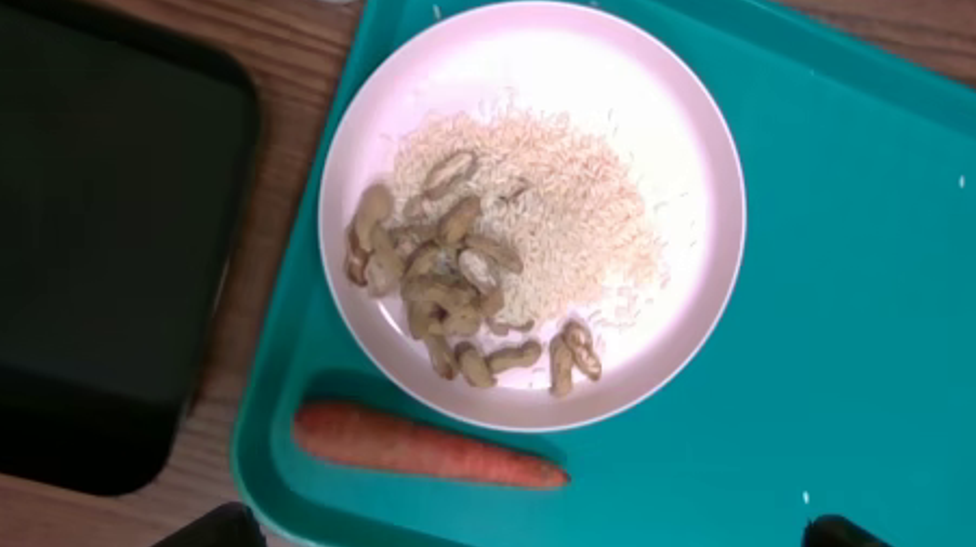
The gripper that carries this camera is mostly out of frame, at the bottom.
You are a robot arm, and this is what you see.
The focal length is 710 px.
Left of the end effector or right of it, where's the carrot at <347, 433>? left
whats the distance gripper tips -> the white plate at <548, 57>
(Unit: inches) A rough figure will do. 10 in
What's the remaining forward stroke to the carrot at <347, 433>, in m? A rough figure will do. 0.18 m
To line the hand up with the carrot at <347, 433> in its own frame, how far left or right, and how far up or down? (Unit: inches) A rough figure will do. left: 3 in; down: 5 in
